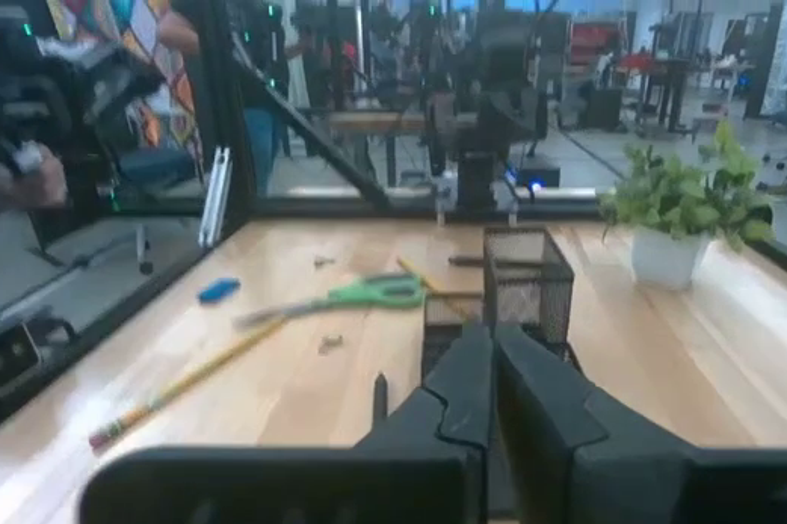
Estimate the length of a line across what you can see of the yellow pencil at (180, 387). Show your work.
True size ≈ 17.9 cm
Edge pixels: (90, 445), (285, 321)
Size in pixels = √((285 − 90)² + (445 − 321)²) = 231 px
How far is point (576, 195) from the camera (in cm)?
80.5
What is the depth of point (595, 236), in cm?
68.5
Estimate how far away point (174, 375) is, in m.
0.39
